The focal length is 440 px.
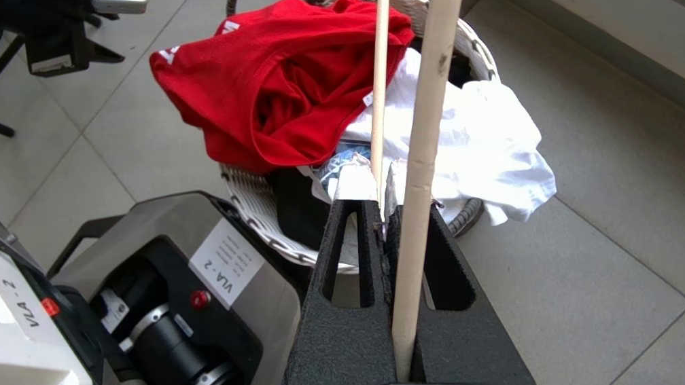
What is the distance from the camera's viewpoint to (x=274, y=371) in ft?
1.968

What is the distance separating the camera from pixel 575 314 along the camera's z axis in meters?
0.704

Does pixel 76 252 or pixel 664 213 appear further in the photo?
pixel 76 252

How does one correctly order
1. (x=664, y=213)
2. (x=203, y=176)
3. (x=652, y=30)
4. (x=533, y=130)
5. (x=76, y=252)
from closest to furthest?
1. (x=533, y=130)
2. (x=652, y=30)
3. (x=664, y=213)
4. (x=76, y=252)
5. (x=203, y=176)

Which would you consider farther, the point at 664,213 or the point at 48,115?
the point at 48,115

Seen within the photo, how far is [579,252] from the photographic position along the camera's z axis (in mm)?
717

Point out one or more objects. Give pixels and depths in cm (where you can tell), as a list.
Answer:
- basket (258, 202): 58.5 cm
- garment (272, 85): 47.1 cm
- pale wire hanger (432, 79)

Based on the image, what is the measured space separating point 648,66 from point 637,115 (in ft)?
0.265

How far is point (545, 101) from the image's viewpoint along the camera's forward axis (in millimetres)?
770

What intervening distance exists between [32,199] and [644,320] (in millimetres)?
1389

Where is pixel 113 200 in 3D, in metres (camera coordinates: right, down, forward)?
(-0.557, 0.019, 1.073)

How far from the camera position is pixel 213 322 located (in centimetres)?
64.6

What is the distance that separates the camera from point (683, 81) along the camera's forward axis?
640 millimetres

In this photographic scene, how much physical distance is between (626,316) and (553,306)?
0.102 m

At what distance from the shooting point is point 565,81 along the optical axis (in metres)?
0.762

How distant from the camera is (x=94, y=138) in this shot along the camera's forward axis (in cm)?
112.4

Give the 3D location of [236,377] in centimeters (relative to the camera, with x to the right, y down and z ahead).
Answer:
(-17.0, 29.6, 70.9)

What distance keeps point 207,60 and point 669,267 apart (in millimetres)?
720
